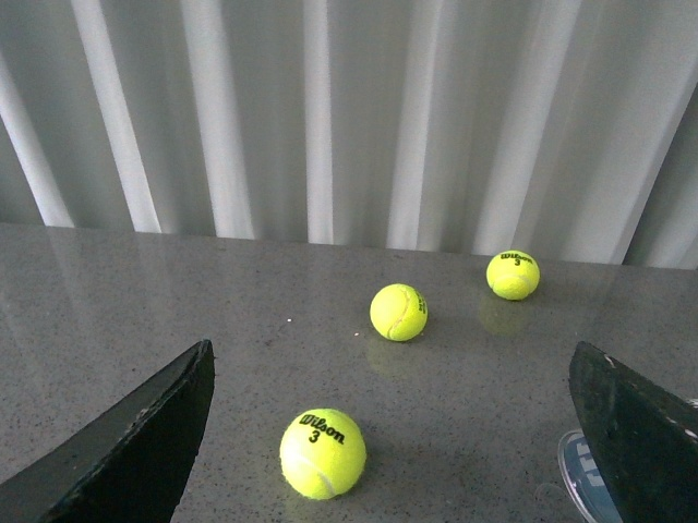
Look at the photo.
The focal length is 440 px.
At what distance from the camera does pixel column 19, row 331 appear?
Close to 0.506 metres.

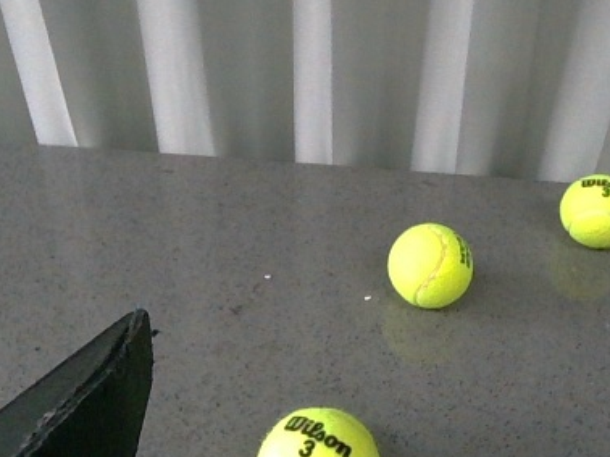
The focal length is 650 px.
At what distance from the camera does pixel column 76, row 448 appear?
Close to 0.080 metres.

